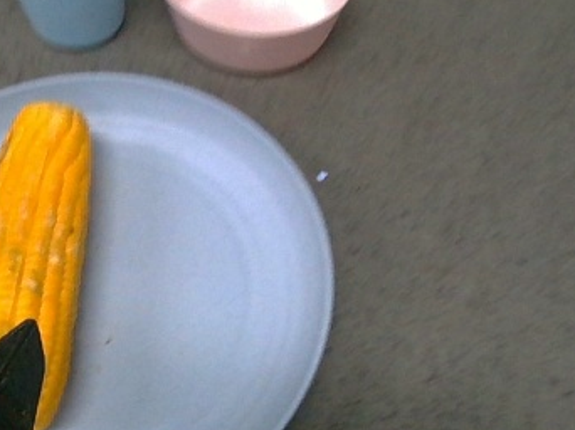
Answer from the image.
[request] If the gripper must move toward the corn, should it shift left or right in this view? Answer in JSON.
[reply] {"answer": "left"}
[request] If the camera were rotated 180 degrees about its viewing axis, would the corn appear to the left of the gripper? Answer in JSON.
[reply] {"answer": "no"}
